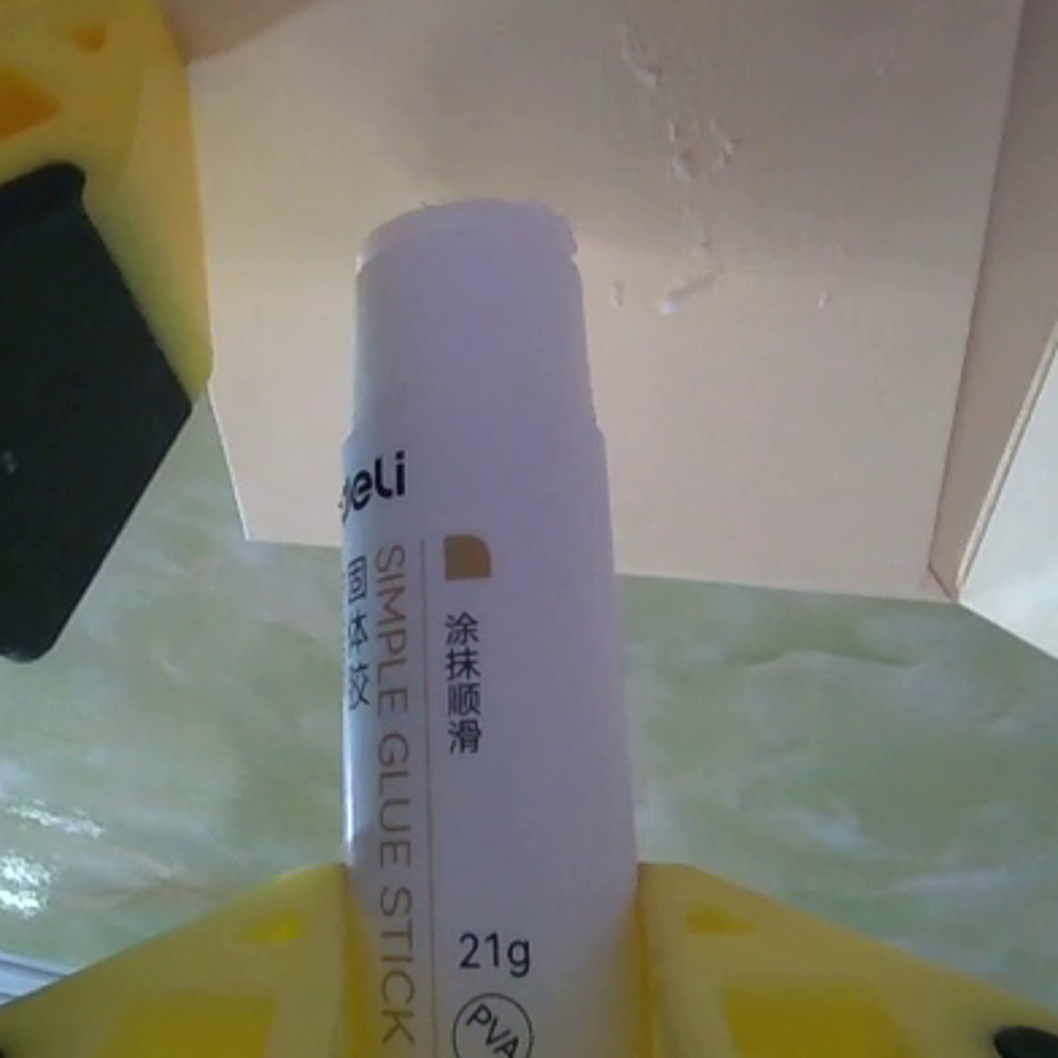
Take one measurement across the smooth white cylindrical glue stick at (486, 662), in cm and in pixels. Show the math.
True size ≈ 2.3 cm
Opposite edges: (346, 665), (619, 660)
Size in pixels = √((619 − 346)² + (665 − 660)²) = 273 px
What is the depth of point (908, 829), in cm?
20.2
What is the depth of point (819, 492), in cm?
14.8
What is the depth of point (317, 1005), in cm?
6.9
